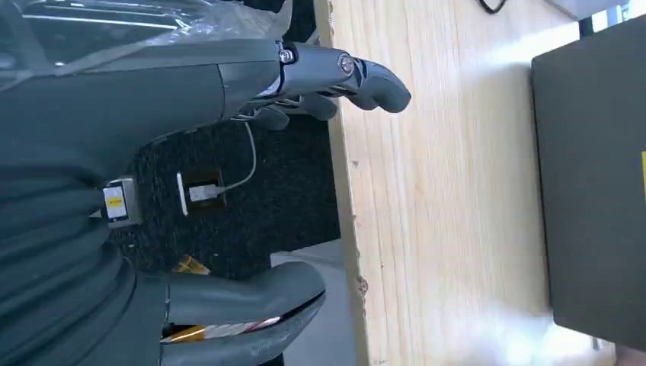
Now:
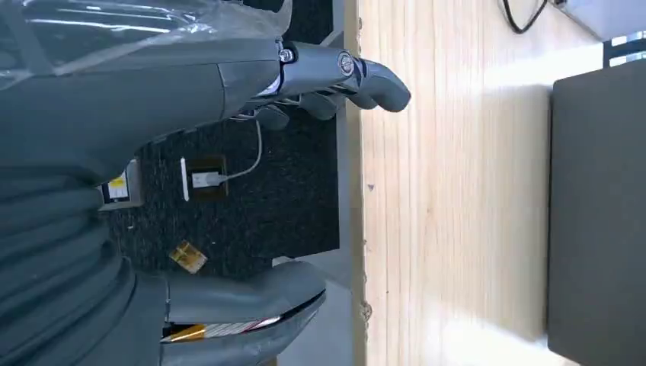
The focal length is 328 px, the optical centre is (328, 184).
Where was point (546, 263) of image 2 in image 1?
[543, 237]
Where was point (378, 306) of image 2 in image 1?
[373, 280]
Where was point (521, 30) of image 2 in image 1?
[493, 10]
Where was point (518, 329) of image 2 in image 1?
[521, 304]
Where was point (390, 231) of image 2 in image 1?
[379, 206]
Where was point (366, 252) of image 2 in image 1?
[357, 227]
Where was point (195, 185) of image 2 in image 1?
[193, 199]
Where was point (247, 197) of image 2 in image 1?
[246, 207]
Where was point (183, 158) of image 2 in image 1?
[179, 174]
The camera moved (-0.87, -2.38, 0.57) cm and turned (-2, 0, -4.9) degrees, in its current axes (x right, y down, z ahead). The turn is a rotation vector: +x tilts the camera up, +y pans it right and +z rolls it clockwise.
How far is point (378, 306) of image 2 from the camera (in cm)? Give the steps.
Match in image 1: (373, 280)
Lens distortion: small
With the camera's turn undone = (373, 280) rotated by (2, 0, 4.9) degrees = (365, 271)
Disparity in y = 271 - 306 = -35 px
Pixels from centre = 271 - 184 = 87 px
Depth = (focal length * move down - pixels from centre * move ahead) / disparity = (328 * (-2.38) - 87 * 0.57) / (-35) = (-780.64 - 49.59) / (-35) = -830.23 / (-35) = 23.7 cm
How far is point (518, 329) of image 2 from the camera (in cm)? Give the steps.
Match in image 1: (521, 304)
Lens distortion: small
With the camera's turn undone = (521, 304) rotated by (2, 0, 4.9) degrees = (508, 307)
Disparity in y = 307 - 329 = -22 px
Pixels from centre = 307 - 184 = 123 px
Depth = (focal length * move down - pixels from centre * move ahead) / disparity = (328 * (-2.38) - 123 * 0.57) / (-22) = (-780.64 - 70.11) / (-22) = -850.75 / (-22) = 38.7 cm
